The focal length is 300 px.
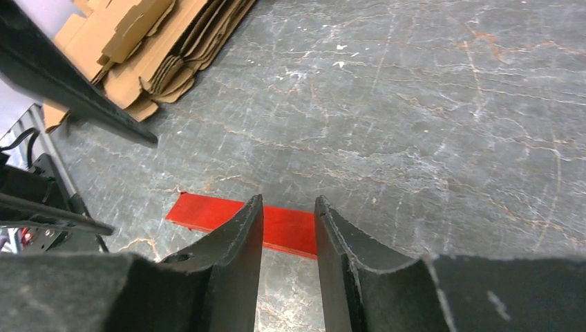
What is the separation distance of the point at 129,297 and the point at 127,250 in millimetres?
360

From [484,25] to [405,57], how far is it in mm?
71

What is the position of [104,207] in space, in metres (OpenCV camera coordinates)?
(-0.247, 0.054, 0.391)

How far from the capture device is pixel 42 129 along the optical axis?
56.6 cm

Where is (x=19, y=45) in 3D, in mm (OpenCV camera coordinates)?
(-106, -47, 115)

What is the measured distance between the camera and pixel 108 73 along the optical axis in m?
0.490

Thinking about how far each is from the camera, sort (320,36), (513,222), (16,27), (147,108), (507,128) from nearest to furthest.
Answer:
(16,27) < (513,222) < (507,128) < (320,36) < (147,108)

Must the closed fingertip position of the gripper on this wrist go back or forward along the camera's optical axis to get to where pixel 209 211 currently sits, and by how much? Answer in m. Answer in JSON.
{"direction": "forward", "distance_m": 0.055}

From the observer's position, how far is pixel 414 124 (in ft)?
0.849

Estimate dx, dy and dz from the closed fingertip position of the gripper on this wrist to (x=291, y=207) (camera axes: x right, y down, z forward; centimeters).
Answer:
(0.1, 2.1, 12.6)

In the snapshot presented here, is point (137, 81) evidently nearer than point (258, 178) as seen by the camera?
No

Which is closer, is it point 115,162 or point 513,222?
point 513,222

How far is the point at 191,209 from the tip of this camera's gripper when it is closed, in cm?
9.3

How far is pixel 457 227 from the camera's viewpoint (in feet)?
0.698

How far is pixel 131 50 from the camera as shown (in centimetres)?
45.7

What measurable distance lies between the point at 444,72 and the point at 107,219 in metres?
0.417

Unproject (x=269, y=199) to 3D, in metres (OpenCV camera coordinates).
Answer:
(-0.021, 0.031, 0.289)

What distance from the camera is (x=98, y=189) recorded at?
412 mm

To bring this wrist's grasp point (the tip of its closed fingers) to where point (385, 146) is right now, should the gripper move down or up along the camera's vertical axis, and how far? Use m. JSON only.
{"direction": "up", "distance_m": 0.035}

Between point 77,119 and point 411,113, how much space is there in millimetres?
553

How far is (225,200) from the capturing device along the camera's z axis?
205 mm

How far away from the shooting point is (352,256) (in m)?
0.075

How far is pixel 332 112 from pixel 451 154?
0.117 metres

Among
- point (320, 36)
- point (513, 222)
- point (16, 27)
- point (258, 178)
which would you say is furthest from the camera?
point (320, 36)

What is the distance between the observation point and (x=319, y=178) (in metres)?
0.276

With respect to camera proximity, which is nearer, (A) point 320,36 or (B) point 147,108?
(A) point 320,36

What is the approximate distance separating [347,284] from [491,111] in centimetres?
23.6
